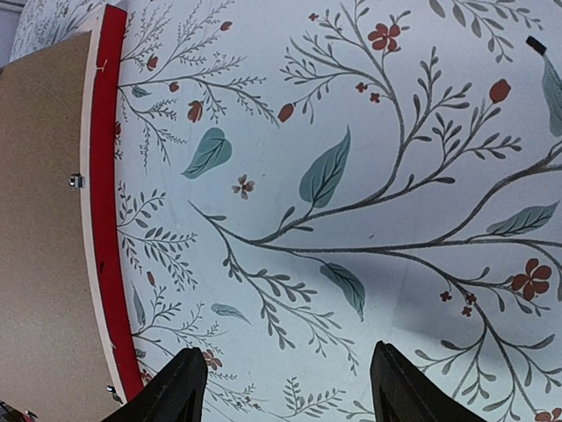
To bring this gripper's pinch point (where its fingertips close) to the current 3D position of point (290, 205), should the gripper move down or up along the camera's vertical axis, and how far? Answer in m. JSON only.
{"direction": "up", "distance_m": 0.054}

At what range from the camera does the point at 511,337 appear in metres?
0.08

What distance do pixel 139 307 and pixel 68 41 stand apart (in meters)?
0.21

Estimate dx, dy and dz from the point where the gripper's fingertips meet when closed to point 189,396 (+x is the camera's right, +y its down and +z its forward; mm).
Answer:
(-32, 9, -11)

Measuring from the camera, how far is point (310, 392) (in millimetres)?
127

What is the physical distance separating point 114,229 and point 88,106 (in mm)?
87

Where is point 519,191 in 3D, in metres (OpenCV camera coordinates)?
(0.082, -0.006, 0.081)

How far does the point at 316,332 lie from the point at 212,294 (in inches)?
2.30

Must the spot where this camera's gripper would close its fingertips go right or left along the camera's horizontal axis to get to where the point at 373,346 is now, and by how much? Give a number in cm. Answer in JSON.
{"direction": "right", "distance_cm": 3.6}

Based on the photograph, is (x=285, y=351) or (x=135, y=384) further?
(x=135, y=384)

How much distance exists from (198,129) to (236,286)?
80mm

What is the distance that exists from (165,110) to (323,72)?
9.3 centimetres

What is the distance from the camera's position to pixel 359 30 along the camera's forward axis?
102 millimetres

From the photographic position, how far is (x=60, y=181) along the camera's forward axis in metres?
0.18

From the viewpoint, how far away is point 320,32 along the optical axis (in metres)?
0.11

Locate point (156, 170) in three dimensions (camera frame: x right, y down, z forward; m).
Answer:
(-0.072, -0.022, 0.160)

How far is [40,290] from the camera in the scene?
0.695ft

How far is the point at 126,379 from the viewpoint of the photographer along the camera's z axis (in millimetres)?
187

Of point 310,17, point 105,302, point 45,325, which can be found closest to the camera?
point 310,17

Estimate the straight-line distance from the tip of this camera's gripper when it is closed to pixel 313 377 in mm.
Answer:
43

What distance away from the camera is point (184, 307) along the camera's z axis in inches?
6.29

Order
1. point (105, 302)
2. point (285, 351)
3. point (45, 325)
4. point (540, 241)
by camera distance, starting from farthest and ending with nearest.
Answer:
point (45, 325), point (105, 302), point (285, 351), point (540, 241)

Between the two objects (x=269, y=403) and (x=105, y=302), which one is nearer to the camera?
(x=269, y=403)

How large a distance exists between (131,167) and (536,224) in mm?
209

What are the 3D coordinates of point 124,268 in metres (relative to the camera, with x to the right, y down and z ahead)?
(-0.111, 0.041, 0.187)

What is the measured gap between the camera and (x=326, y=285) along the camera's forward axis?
0.389 ft

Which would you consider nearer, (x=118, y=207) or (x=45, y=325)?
(x=118, y=207)
